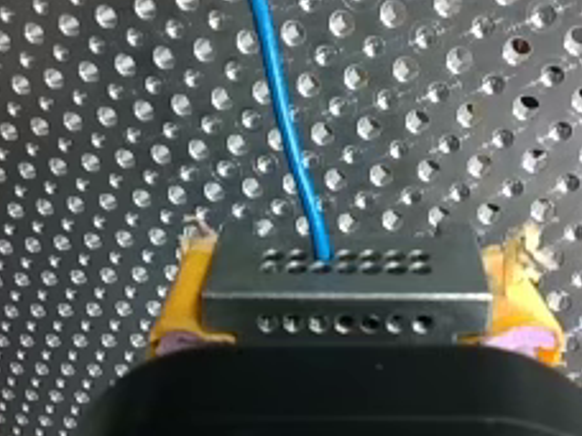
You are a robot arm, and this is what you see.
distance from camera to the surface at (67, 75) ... 341 mm.
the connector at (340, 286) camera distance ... 111 mm.
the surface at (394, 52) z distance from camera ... 273 mm.
